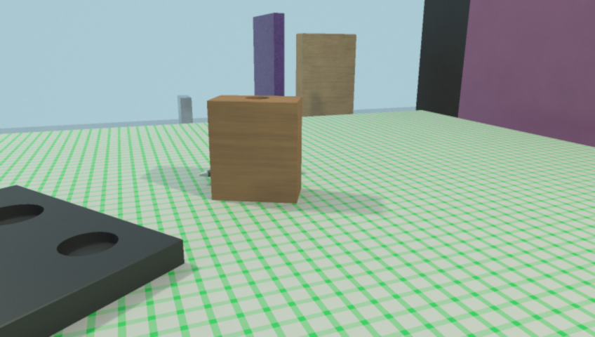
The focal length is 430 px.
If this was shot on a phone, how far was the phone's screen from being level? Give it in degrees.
~74 deg.
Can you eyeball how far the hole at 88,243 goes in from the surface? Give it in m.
~0.006 m.
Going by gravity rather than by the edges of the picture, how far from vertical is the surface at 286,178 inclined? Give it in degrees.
~0 deg.
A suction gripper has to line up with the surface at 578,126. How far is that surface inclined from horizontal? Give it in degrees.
~90 deg.
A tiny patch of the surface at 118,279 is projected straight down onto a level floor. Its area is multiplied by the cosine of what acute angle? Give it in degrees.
~90 deg.
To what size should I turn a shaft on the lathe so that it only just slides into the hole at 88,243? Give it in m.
~0.029 m.
